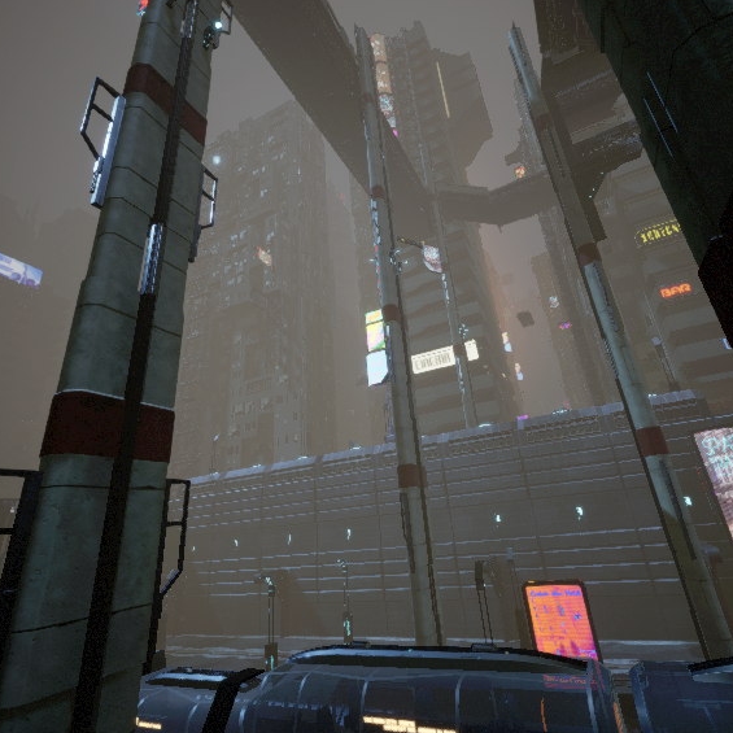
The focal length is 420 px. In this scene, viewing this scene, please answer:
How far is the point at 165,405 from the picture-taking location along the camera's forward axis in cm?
916

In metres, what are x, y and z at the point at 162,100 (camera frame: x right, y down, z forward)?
(-5.40, -7.09, 11.00)

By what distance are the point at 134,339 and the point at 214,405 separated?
6160 centimetres

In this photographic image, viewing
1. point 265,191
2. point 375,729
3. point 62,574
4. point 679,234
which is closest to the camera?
point 62,574

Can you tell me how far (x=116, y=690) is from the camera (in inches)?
286

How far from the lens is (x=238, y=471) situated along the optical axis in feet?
143

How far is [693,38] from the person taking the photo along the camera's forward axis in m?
4.08

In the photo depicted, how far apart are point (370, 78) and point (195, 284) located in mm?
56580

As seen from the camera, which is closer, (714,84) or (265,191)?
(714,84)

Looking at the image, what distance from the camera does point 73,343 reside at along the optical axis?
8.10 meters

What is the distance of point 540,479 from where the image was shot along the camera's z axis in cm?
2908

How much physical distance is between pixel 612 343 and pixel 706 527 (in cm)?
1536

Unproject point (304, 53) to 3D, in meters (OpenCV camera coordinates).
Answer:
(-4.73, -24.01, 31.04)

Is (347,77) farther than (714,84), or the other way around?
(347,77)

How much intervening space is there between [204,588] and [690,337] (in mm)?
49575

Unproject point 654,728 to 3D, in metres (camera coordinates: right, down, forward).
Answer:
(10.36, 12.94, 15.00)

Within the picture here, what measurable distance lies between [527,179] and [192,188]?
39.6 meters

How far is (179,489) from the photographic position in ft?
151

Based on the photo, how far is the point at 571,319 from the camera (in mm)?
42933

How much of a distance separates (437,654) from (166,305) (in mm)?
9403

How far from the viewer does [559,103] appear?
87.2 feet

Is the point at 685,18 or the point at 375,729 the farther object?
the point at 375,729

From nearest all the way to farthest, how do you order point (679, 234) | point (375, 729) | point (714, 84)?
point (714, 84)
point (375, 729)
point (679, 234)
